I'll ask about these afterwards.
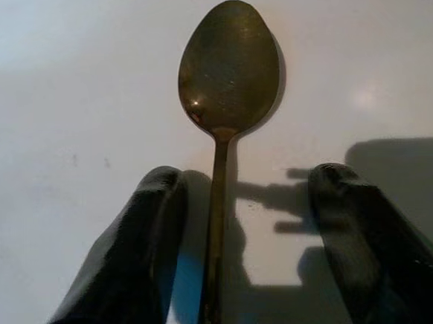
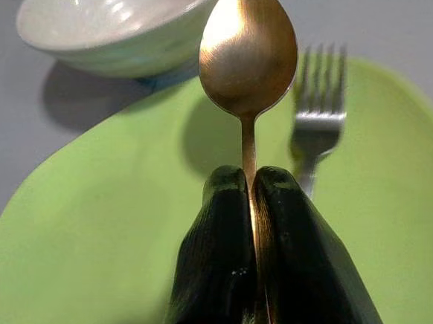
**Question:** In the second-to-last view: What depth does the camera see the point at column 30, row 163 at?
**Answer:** 4.5 in

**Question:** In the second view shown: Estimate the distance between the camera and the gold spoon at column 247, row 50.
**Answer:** 4.8 in

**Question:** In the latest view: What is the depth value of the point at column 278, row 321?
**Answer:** 2.7 in

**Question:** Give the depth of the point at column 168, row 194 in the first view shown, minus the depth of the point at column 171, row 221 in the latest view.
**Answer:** -2.3 in

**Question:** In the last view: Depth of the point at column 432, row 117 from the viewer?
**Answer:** 5.1 in

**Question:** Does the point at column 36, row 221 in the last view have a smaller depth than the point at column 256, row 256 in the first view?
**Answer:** no

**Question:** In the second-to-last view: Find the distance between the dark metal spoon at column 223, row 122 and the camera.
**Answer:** 4.3 in

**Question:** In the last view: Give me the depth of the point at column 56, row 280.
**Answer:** 5.6 in

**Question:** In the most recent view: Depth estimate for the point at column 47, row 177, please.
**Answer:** 6.7 in

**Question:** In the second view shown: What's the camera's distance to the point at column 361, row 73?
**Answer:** 6.0 in

